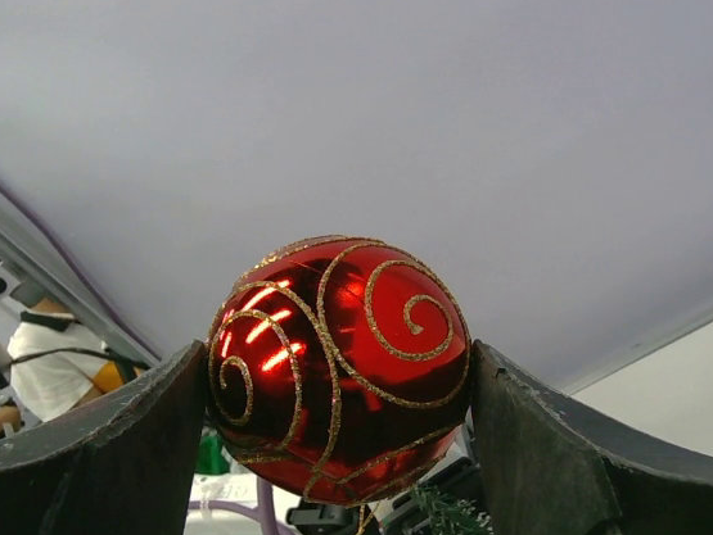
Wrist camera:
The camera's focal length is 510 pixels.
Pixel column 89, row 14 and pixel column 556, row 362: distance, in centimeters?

73.6 cm.

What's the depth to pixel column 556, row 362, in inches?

29.2 in.

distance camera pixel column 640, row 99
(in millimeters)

572 mm.

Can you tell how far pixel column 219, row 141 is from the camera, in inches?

23.3 in.

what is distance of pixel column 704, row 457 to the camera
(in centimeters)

7.2 cm.

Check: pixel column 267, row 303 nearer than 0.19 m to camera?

Yes.

